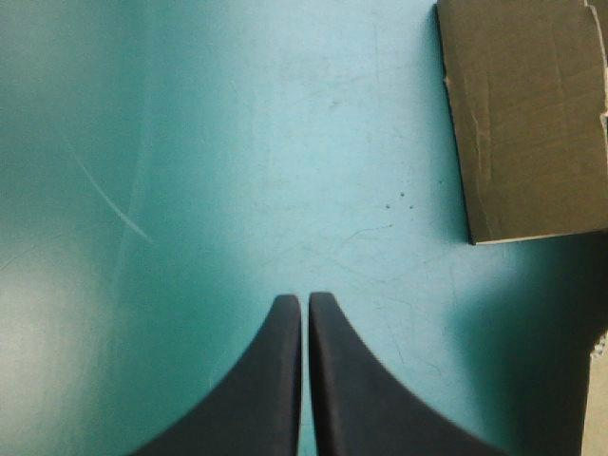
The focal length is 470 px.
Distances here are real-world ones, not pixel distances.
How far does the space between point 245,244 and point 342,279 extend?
65 mm

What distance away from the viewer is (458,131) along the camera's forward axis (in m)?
0.32

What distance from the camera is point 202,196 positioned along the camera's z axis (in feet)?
0.94

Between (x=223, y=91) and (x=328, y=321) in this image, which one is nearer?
(x=328, y=321)

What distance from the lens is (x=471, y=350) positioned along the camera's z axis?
1.013ft

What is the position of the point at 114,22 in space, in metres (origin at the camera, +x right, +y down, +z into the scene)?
(-0.113, -0.111, 0.289)

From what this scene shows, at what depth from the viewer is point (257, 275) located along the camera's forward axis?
0.29 m

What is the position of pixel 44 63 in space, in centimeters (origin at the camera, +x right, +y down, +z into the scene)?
(-14.8, -8.2, 27.4)

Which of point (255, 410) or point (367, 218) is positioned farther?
point (367, 218)

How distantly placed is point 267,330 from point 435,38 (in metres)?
0.28

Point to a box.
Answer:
(522, 113)

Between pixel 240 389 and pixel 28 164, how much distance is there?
247mm

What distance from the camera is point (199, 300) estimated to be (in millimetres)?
282

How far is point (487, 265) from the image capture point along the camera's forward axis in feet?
1.04

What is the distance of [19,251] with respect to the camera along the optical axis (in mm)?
264

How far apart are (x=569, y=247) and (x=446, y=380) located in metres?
0.13

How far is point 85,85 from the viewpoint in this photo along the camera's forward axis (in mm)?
282

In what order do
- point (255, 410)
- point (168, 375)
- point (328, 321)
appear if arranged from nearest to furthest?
point (255, 410) → point (328, 321) → point (168, 375)
